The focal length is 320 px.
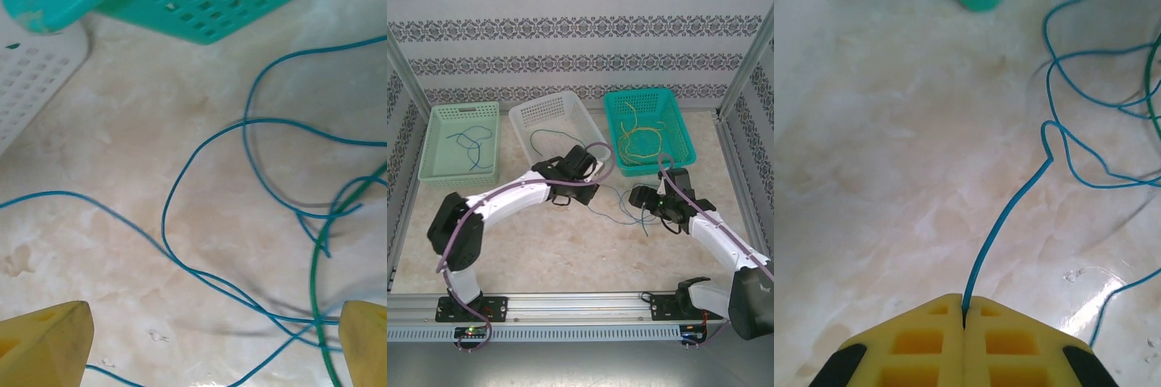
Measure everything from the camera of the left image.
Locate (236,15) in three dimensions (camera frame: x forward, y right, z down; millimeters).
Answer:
(168, 23, -95)

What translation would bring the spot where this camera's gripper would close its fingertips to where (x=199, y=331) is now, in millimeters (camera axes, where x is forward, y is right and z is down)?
(100, -3, 48)

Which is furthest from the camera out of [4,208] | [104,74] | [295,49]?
[4,208]

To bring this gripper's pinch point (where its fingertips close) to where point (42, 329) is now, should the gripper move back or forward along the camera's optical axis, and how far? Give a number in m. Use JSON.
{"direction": "back", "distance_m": 0.018}

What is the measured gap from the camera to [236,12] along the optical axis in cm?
16.5

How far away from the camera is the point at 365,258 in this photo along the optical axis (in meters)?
0.148

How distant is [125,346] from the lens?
223 millimetres

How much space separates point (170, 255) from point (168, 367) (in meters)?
0.072

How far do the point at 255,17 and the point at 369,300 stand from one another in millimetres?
162

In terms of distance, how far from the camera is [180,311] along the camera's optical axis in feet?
0.660

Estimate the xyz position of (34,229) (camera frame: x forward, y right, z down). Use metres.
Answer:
(0.284, -0.139, 0.032)

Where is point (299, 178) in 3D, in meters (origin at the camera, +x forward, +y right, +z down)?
(0.167, 0.057, -0.008)

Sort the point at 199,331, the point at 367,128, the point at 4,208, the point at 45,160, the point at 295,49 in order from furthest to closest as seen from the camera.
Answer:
1. the point at 4,208
2. the point at 45,160
3. the point at 199,331
4. the point at 295,49
5. the point at 367,128

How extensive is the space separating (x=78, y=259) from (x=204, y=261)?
0.113m

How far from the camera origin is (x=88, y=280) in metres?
0.246

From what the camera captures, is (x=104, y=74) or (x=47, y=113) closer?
(x=104, y=74)

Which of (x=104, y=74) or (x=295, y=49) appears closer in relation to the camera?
(x=295, y=49)

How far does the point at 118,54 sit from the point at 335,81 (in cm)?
16.2

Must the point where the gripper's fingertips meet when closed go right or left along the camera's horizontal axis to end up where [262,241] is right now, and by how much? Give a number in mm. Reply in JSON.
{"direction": "right", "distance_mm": 32}

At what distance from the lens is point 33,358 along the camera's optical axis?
69mm

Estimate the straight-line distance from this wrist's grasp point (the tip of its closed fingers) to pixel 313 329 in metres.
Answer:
0.092

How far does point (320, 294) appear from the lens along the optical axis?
0.517ft

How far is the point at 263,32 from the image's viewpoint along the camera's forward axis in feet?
0.602

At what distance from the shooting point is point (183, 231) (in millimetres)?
204

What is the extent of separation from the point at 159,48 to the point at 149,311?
7.11 inches

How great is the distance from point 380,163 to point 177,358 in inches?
6.49

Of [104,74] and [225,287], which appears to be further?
[104,74]
